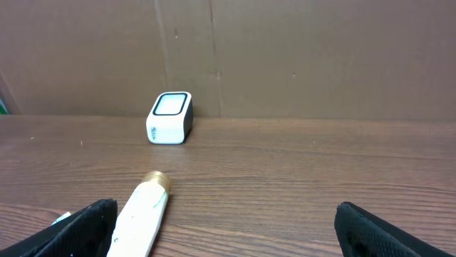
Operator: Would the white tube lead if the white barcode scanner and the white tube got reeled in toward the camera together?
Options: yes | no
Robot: yes
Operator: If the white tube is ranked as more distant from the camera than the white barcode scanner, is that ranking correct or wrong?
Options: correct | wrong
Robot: wrong
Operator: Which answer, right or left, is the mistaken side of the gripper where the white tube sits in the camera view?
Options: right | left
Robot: right
